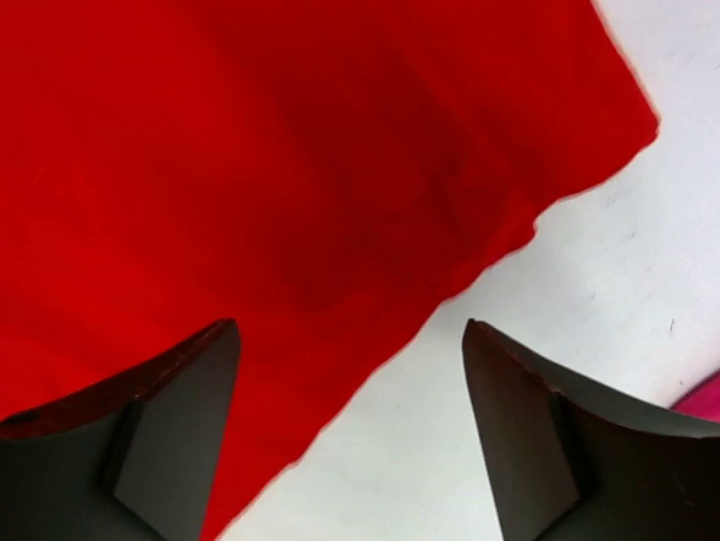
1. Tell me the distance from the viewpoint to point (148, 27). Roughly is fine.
13 cm
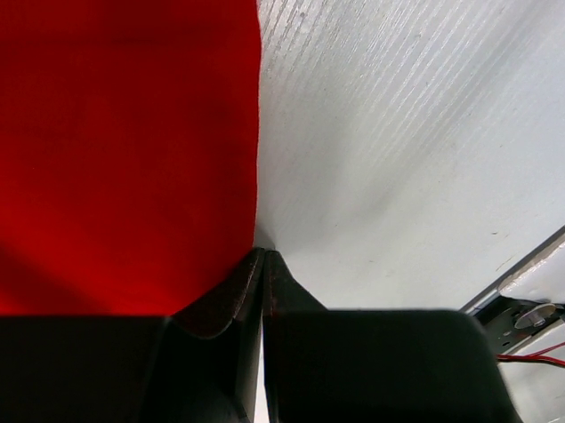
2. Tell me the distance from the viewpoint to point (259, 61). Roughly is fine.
9 cm
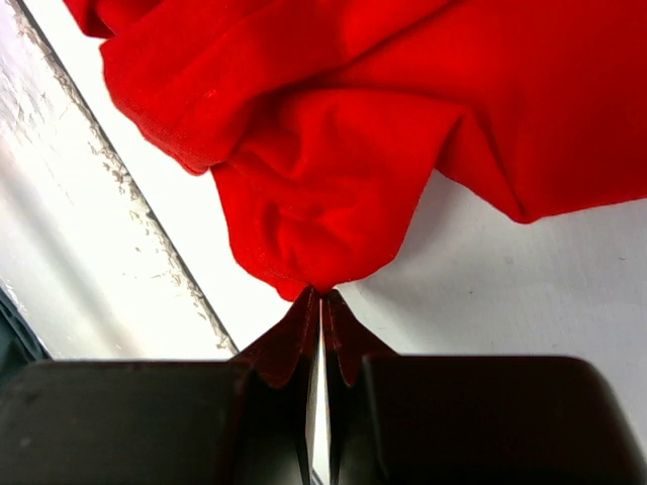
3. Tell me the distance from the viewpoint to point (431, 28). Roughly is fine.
9 cm
